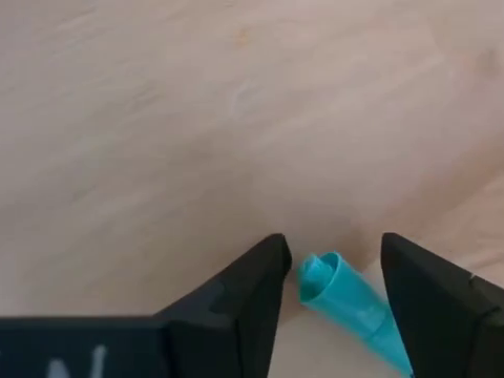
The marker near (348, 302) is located 1.7 cm from the end effector's fingertips.
